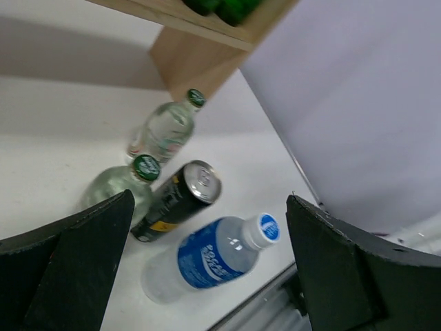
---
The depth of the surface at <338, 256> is 8.5 centimetres.
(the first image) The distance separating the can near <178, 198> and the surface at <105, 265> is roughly 18.5 centimetres.
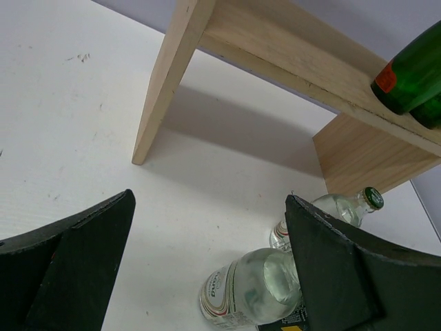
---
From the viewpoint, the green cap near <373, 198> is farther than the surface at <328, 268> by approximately 20.4 centimetres.
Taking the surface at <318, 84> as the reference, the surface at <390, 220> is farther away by 31.8 centimetres.
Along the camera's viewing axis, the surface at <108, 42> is 48.3 centimetres out.
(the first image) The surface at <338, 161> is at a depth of 79.1 centimetres.
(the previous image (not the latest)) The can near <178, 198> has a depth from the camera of 30.0 centimetres.
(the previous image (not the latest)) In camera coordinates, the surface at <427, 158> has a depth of 65.1 centimetres.
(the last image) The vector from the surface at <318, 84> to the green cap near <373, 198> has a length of 13.9 centimetres.
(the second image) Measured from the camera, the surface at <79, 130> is 36.3 centimetres away.
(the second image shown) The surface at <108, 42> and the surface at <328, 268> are 52.7 centimetres apart.
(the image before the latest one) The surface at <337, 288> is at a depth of 8.5 centimetres.
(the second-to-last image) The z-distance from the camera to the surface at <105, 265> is 11.5 centimetres.
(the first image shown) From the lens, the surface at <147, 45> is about 62.1 centimetres away.
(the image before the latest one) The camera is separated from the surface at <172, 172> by 48.0 centimetres.
